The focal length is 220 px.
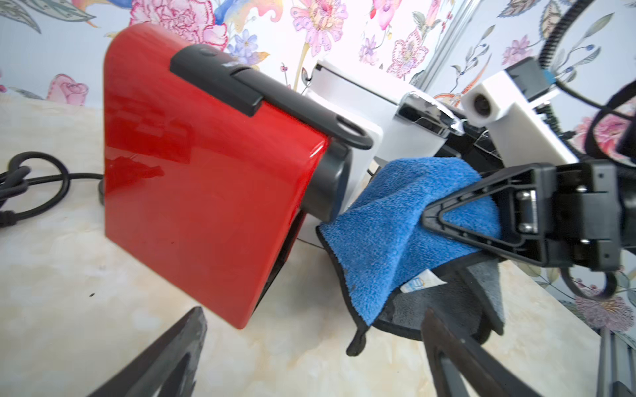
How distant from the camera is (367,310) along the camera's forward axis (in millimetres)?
159

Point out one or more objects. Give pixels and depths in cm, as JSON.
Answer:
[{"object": "blue cloth", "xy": [389, 227], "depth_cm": 16.2}]

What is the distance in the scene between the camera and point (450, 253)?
0.523ft

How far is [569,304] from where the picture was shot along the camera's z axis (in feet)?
1.84

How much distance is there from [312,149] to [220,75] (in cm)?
8.0

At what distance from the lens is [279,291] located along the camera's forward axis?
0.27 metres

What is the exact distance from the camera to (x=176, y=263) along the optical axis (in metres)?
0.21

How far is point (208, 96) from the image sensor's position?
154 millimetres

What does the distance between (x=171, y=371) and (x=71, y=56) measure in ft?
1.76

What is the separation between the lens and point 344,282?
17.1 cm

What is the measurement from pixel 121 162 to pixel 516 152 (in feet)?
1.09

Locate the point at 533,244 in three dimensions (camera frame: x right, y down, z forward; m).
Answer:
(0.145, 0.032, 0.147)

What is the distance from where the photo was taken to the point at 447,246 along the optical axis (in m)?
0.16

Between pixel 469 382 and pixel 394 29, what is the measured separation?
30.67 inches

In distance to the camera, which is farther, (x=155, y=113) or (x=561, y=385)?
(x=561, y=385)

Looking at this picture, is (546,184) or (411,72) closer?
(546,184)

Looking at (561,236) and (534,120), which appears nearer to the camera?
(561,236)

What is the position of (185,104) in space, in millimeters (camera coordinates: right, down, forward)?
(-89, -58, 154)
